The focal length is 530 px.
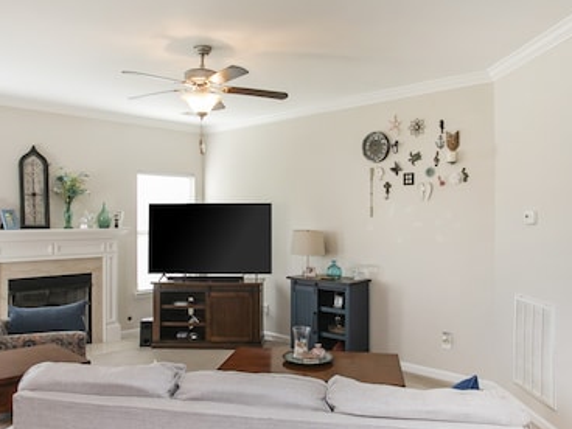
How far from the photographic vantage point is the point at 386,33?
11.4 ft

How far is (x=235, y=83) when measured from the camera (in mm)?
4889

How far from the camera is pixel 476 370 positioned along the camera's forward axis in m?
4.57

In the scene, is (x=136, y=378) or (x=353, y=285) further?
(x=353, y=285)

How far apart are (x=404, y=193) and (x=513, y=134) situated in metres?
1.23

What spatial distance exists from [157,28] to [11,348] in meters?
2.31

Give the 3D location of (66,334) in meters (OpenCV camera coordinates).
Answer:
(-1.60, 0.88, 3.89)

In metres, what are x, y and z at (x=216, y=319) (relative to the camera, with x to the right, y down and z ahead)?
(-0.75, 1.14, 5.81)

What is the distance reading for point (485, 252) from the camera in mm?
4508

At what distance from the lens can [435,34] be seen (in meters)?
3.52

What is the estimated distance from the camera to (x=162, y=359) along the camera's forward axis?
17.7ft

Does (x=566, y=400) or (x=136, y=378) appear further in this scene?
(x=566, y=400)

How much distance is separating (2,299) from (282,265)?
115 inches

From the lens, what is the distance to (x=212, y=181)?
23.0ft

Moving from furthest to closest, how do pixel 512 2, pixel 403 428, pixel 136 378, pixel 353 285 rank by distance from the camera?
pixel 353 285 > pixel 512 2 > pixel 136 378 > pixel 403 428

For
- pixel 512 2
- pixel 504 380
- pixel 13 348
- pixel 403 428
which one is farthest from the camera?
pixel 504 380

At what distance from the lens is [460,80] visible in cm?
456

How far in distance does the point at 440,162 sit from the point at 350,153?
1.04 meters

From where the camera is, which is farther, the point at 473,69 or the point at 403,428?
the point at 473,69

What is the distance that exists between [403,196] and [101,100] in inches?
127

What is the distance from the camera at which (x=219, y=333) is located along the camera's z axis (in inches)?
229

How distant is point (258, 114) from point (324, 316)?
2.44 metres

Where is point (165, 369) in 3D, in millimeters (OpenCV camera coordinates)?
(-479, 616, 2126)
